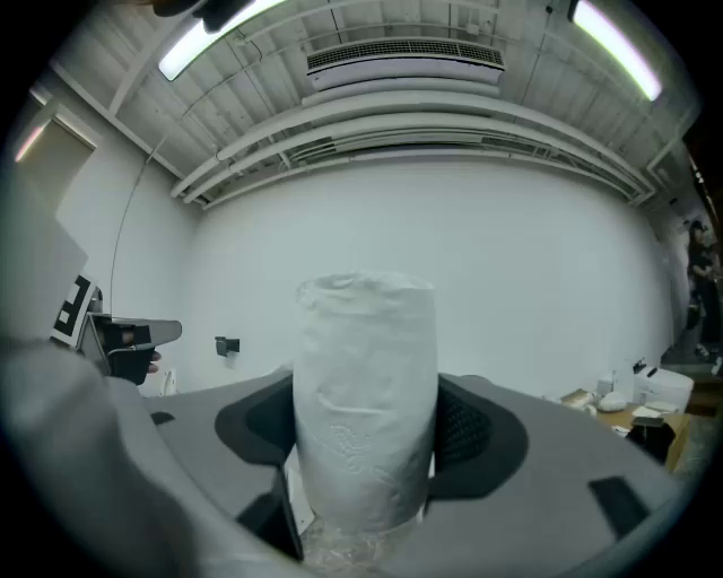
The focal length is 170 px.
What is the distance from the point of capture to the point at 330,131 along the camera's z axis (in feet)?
3.119

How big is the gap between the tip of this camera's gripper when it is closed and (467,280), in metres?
1.023

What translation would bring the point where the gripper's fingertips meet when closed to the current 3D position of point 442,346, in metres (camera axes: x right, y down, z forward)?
(0.440, 0.272, 0.753)

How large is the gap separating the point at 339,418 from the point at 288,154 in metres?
1.754

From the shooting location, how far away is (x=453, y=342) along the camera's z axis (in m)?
0.853

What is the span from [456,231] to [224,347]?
1.759m

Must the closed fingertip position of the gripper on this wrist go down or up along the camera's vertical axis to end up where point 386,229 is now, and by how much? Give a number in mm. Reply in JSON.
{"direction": "up", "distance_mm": 429}

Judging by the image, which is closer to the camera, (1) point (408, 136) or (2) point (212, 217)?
(1) point (408, 136)

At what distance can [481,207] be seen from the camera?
0.993 m

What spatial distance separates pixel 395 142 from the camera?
113.9 cm

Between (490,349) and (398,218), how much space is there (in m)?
0.990

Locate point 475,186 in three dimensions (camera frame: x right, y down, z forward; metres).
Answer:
(0.837, -0.751, 1.035)

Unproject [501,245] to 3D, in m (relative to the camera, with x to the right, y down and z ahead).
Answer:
(0.892, -0.269, 0.914)

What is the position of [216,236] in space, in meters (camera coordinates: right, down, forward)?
(-1.556, -0.535, 1.439)

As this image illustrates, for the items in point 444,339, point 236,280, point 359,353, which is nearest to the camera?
point 359,353

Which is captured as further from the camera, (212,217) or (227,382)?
(212,217)

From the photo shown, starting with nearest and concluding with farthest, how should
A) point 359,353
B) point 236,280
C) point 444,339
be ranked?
point 359,353, point 444,339, point 236,280

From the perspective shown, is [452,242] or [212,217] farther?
[212,217]

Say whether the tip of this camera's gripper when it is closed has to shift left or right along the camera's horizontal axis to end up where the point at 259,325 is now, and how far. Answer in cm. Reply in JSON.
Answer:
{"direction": "left", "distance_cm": 72.9}

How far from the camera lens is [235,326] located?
3.680 feet

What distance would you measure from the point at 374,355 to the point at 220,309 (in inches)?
65.17

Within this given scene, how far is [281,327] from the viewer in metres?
1.050

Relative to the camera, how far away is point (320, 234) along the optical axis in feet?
3.830

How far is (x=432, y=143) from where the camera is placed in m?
1.137

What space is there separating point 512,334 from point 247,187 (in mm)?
2464

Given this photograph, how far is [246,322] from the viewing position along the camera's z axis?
1.111 m

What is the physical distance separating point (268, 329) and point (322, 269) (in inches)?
22.05
